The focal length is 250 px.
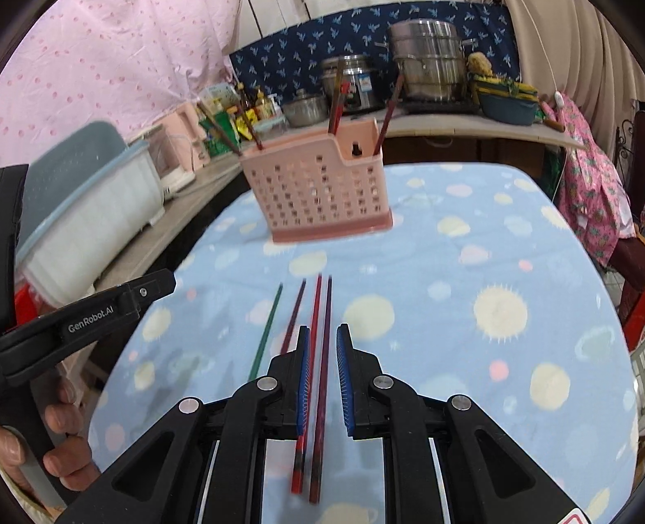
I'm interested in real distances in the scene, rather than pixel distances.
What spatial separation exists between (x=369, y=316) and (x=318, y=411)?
4.18 inches

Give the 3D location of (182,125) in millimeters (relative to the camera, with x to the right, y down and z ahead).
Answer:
(-451, -448, 650)

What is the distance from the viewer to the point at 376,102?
866 millimetres

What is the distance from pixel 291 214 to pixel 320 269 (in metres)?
0.093

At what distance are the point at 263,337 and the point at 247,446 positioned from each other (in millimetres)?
224

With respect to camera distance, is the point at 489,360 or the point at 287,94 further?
the point at 287,94

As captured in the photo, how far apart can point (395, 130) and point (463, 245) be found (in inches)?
19.44

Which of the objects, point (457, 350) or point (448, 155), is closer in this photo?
point (457, 350)

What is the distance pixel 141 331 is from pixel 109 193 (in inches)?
10.71

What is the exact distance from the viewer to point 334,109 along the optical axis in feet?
0.959

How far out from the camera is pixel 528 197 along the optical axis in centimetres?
32.0

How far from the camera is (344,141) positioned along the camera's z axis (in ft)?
1.072

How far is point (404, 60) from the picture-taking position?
63.4 cm

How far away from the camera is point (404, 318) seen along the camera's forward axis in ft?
0.774

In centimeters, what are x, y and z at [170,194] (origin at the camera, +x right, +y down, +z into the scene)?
(-39.4, -18.0, 56.1)

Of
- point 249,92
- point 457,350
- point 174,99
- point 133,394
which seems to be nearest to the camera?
point 457,350

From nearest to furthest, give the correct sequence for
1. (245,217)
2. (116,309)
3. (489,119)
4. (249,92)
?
(116,309) → (245,217) → (489,119) → (249,92)

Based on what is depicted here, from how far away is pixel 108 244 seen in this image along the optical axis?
14.32 inches

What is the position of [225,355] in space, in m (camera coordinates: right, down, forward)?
(-0.108, 0.104, 0.257)

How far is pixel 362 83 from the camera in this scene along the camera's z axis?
793mm

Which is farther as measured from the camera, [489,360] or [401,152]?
[401,152]

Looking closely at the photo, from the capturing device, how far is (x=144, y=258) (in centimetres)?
37.1

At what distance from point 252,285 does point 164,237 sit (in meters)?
0.231
